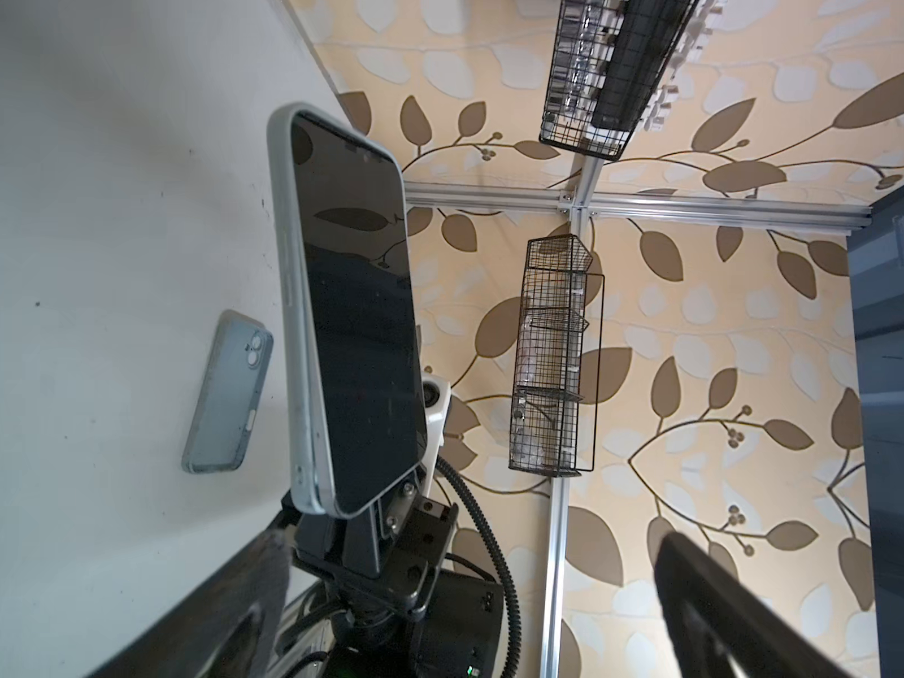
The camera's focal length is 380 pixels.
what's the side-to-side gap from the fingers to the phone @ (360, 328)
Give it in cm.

left by 4.7 centimeters

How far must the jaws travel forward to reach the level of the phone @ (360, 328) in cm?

~8.0 centimeters

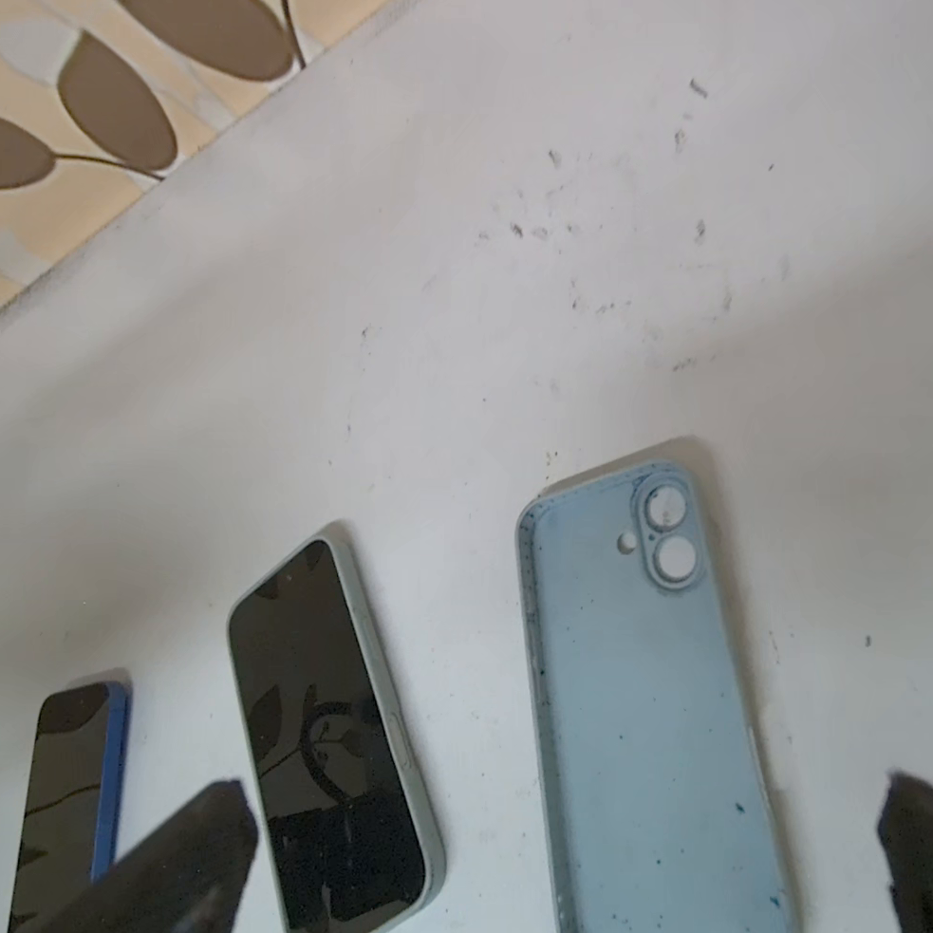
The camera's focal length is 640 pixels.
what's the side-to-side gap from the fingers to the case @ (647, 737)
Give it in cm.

right by 2.9 centimeters

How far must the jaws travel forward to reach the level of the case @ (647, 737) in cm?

~9.1 centimeters

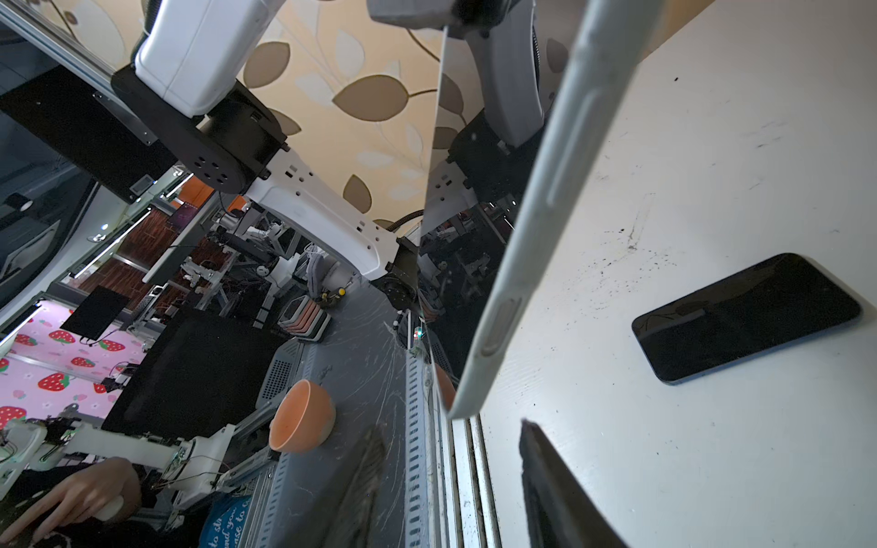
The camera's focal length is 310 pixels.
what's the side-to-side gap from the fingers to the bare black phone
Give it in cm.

right by 26.1 centimeters

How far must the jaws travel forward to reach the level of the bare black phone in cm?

~16.3 centimeters

